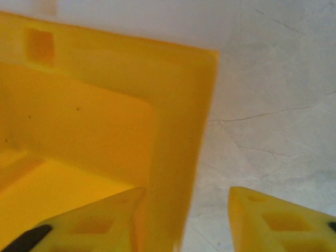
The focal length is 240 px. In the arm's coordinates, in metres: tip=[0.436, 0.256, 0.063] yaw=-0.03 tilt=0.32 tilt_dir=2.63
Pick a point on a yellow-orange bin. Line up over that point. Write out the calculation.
Yellow-orange bin: at (84, 127)
Going straight down, the gripper lands at: (210, 147)
Gap right in the picture ~ -0.074 m
Gap up in the picture ~ 0.009 m
Picture right, in the arm's axes = (cos(yaw), sin(yaw)) = (cos(-0.03), sin(-0.03)) = (1.000, -0.030)
Picture up, in the arm's axes = (-sin(yaw), cos(yaw)) = (0.030, 1.000)
Move = gap right * picture right + gap up * picture up = -0.074 * (1.000, -0.030) + 0.009 * (0.030, 1.000) = (-0.074, 0.011) m
Goal = tip + move = (0.436, 0.256) + (-0.074, 0.011) = (0.362, 0.267) m
Length of the move = sqrt((-0.074)**2 + 0.011**2) = 0.075 m
Lined up already (within 0.02 m)? 0.075 >= 0.02, so no
